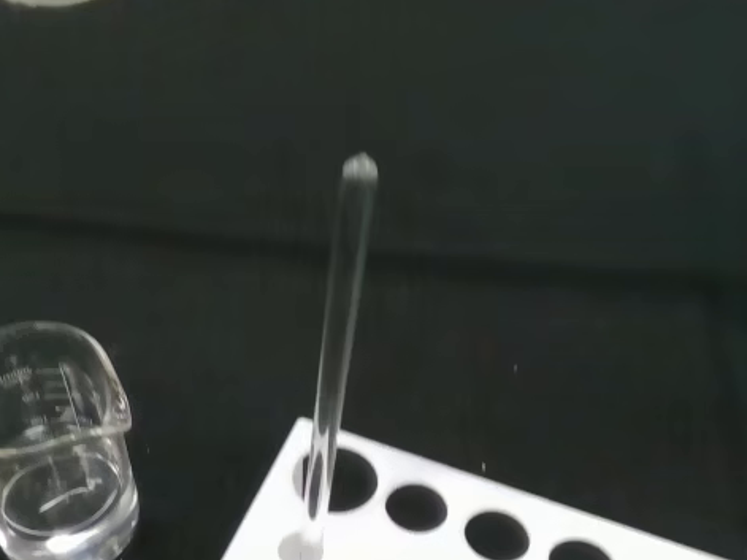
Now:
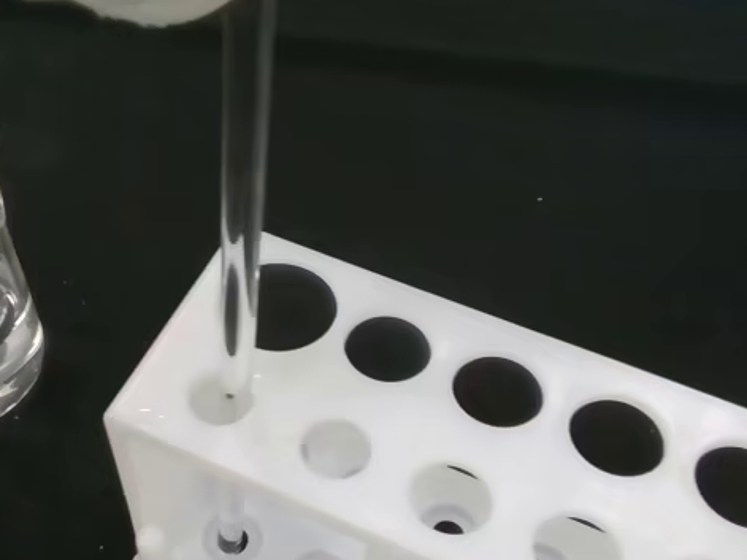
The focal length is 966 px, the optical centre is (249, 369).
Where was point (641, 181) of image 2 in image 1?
[592, 347]
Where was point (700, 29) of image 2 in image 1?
[630, 218]
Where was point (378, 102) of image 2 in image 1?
[380, 289]
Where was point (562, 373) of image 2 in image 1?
[542, 521]
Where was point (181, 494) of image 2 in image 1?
out of view
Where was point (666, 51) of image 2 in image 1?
[605, 238]
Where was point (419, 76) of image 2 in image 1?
[411, 267]
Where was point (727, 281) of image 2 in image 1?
[664, 426]
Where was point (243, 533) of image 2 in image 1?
out of view
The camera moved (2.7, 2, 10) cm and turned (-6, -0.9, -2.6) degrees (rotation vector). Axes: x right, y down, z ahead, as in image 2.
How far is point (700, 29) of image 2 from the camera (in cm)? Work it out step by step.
Same point in image 1: (630, 218)
Lens distortion: small
With the camera's turn undone = (630, 218) rotated by (6, 0.9, 2.6) degrees = (665, 129)
Parallax in y = 129 - 29 = 100 px
Pixels from centre = 129 - 369 = -240 px
Depth = (focal length × move down - pixels from centre × move ahead) / parallax = (966 × 2 - (-240) × 10) / 100 = (1932 - (-2400)) / 100 = 4332 / 100 = 43.3 cm
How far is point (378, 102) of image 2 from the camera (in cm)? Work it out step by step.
Same point in image 1: (380, 289)
Lens distortion: small
With the camera's turn undone = (380, 289) rotated by (6, 0.9, 2.6) degrees = (403, 192)
Parallax in y = 192 - 102 = 90 px
Pixels from centre = 192 - 369 = -177 px
Depth = (focal length × move down - pixels from centre × move ahead) / parallax = (966 × 2 - (-177) × 10) / 90 = (1932 - (-1770)) / 90 = 3702 / 90 = 41.1 cm
